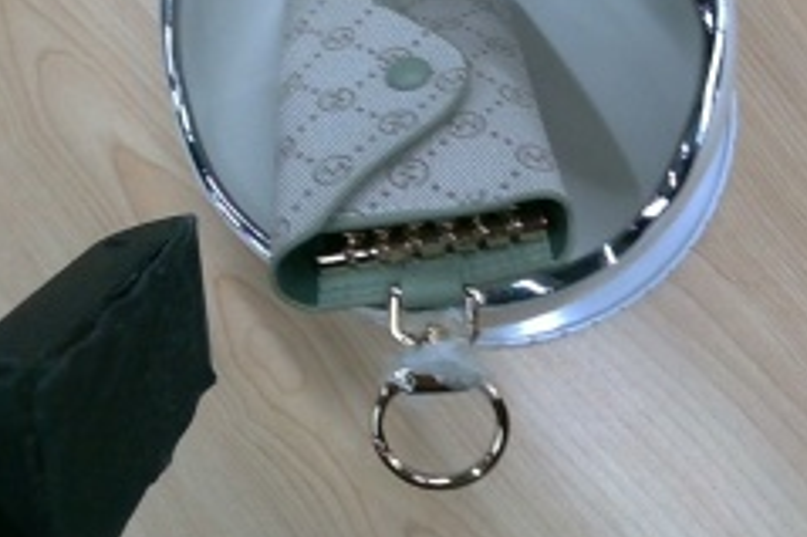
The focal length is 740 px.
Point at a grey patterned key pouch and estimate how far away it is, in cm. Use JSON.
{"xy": [417, 204], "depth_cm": 14.9}
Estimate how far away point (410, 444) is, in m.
0.23
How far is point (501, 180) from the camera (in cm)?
15.1
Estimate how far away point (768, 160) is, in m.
0.26
